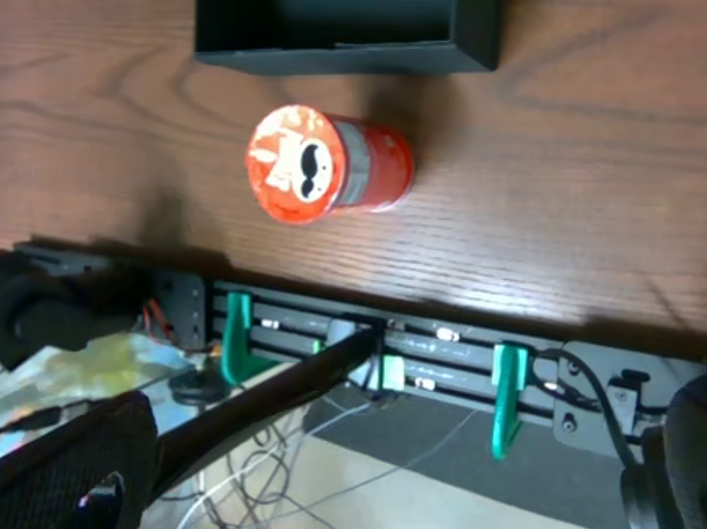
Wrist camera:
**In this image, which is closer: the red can at (329, 165) or the box at (311, 10)?**
the red can

**What's the actual width across the red can at (329, 165)? Use centimeters. Roughly is fine.**
6 cm

**What size is the red can at (329, 165) along its longest edge? Use centimeters. Roughly is fine.**
11 cm

